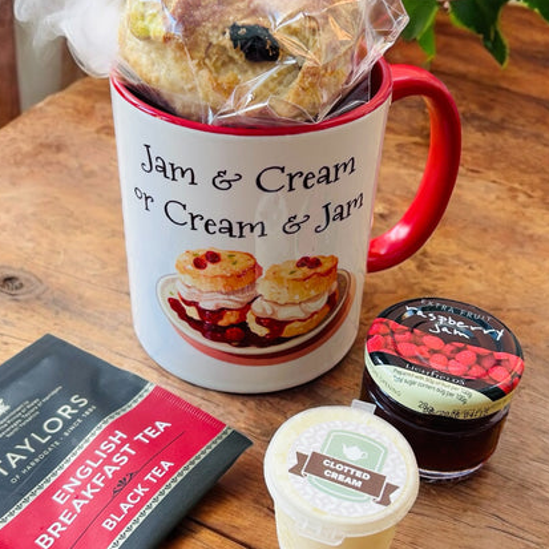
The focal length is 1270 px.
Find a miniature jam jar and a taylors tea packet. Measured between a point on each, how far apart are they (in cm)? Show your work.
Miniature jam jar: pixel (443, 380), depth ~ 36.0 cm
Taylors tea packet: pixel (63, 468), depth ~ 37.3 cm
Difference across the image ~ 11.3 cm
Depth difference = 37.3 - 36.0 = 1.3 cm
Distance = sqrt(difference across the image**2 + depth difference**2) = sqrt(11.3**2 + 1.3**2) = 11.4 cm
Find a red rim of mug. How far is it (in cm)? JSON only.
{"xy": [267, 130], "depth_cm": 35.4}
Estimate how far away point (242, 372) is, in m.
0.403
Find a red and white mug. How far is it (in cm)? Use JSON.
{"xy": [267, 233], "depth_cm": 37.1}
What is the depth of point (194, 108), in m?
0.360
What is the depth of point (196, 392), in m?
0.410
